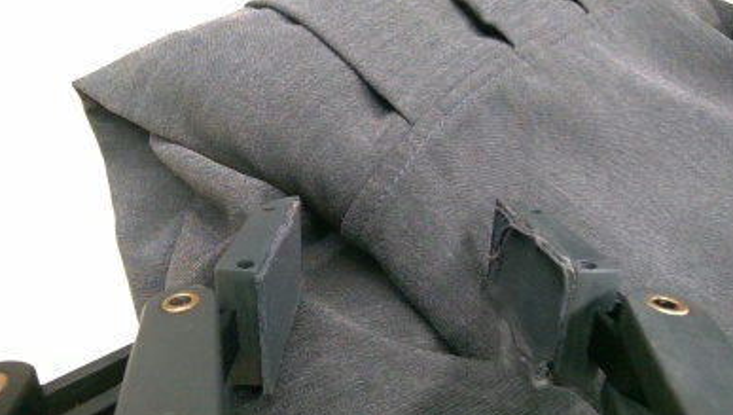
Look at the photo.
<question>Estimate depth: the surface at x=593, y=340. [mm] Number only.</question>
<answer>72</answer>
<question>Estimate depth: the surface at x=108, y=306. [mm] Number only.</question>
<answer>111</answer>
<question>Estimate depth: the surface at x=408, y=294. [mm] Number only.</question>
<answer>97</answer>
<question>Estimate depth: the surface at x=364, y=184. [mm] Number only.</question>
<answer>108</answer>
<question>Estimate depth: the surface at x=563, y=406. [mm] Number only.</question>
<answer>84</answer>
